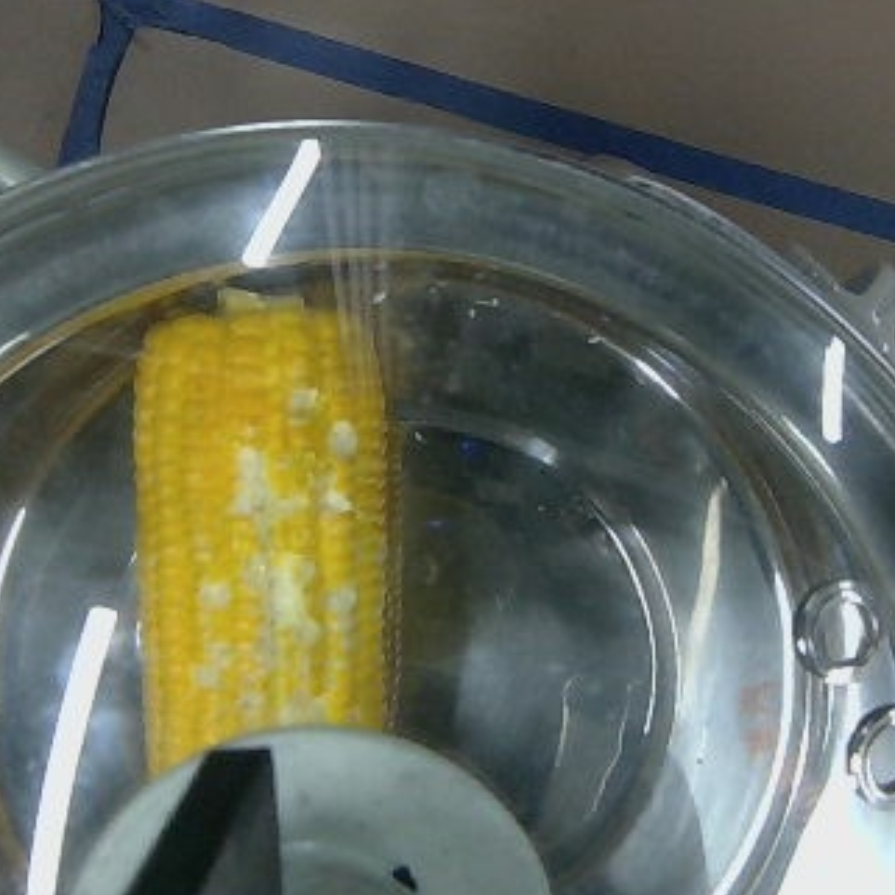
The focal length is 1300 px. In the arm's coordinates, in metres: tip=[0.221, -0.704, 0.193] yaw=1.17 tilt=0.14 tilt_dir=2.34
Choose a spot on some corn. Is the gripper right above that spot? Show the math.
Corn: at (260, 416)
Where the gripper would land: (583, 555)
Error right in the picture ~ -0.062 m
Error up in the picture ~ 0.040 m
Picture right, in the arm's axes = (cos(yaw), sin(yaw)) = (cos(1.17), sin(1.17)) = (0.390, 0.921)
Picture up, in the arm's axes = (-sin(yaw), cos(yaw)) = (-0.921, 0.390)
Move = error right * picture right + error up * picture up = -0.062 * (0.390, 0.921) + 0.040 * (-0.921, 0.390) = (-0.061, -0.042) m
New position = tip + move = (0.221, -0.704) + (-0.061, -0.042) = (0.160, -0.746) m
Distance to move = sqrt((-0.061)**2 + (-0.042)**2) = 0.074 m
Lined up (within 0.02 m)? 0.074 >= 0.02, so no
